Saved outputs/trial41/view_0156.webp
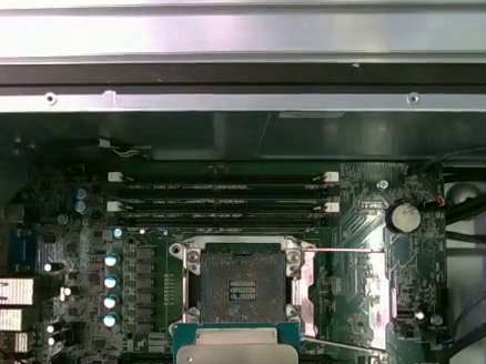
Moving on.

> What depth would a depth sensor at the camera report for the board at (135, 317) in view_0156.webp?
Approx. 297mm
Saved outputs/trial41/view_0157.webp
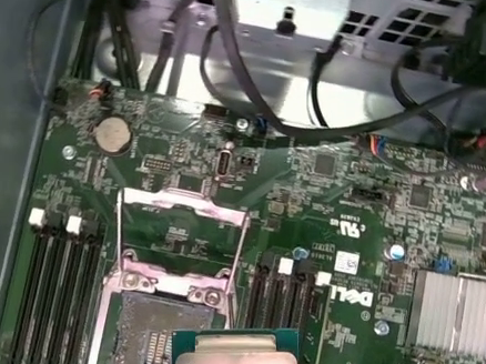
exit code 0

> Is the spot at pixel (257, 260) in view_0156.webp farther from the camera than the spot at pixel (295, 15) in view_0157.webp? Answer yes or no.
Yes
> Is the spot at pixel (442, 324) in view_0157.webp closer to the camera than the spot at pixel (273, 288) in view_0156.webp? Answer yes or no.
Yes
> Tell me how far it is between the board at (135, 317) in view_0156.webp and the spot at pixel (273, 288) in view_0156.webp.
Approx. 99mm
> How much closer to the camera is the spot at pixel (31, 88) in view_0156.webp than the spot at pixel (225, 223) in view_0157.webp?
86mm
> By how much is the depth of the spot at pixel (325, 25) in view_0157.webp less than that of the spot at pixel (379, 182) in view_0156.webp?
135mm
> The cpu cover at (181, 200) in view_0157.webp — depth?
Approx. 251mm
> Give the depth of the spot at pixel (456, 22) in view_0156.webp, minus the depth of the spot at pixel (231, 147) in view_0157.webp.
109mm
